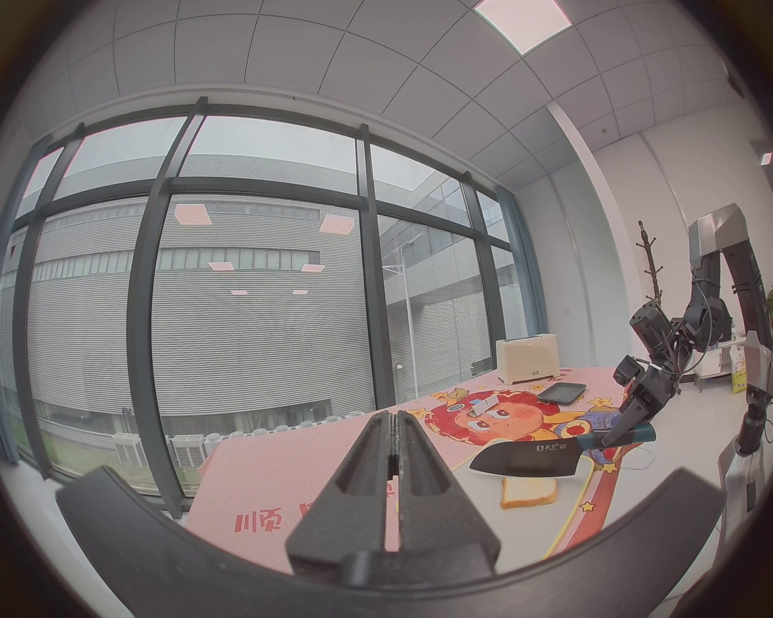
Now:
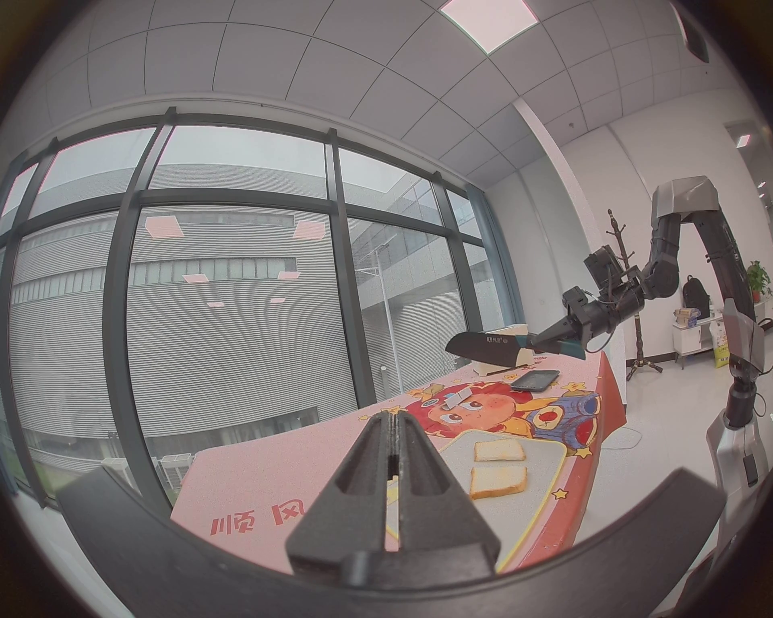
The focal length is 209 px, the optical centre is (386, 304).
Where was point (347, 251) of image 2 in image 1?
[375, 247]
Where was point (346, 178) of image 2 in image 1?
[376, 175]
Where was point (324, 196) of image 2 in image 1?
[354, 191]
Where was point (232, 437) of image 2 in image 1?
[245, 423]
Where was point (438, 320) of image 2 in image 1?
[458, 322]
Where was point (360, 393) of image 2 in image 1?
[379, 391]
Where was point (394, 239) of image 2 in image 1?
[419, 237]
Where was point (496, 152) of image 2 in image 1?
[527, 155]
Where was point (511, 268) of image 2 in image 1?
[537, 274]
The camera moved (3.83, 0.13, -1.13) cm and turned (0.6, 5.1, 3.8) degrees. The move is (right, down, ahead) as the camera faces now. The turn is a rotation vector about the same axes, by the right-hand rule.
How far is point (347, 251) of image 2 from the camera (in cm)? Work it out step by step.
Match in image 1: (375, 247)
Lens distortion: small
Without the rotation = (375, 247) rotated by (-0.6, -5.1, -3.8) degrees = (353, 250)
Parallax in x = 353 - 347 = 6 px, too small to triangulate
Estimated depth: about 144.1 cm
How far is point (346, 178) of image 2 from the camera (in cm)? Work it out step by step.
Match in image 1: (376, 175)
Lens distortion: too large to triangulate
Estimated depth: about 176.3 cm
